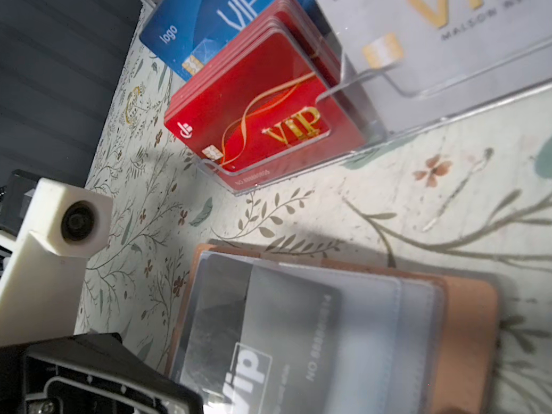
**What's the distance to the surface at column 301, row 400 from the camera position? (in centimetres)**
11.6 cm

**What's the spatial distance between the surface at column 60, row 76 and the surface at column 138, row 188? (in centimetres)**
37.5 cm

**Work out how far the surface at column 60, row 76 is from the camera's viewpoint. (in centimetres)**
59.0 cm

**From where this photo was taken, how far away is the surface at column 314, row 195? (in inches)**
6.5 in

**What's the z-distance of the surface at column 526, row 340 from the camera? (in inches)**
3.7 in

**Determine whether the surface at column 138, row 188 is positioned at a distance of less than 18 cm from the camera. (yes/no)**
no

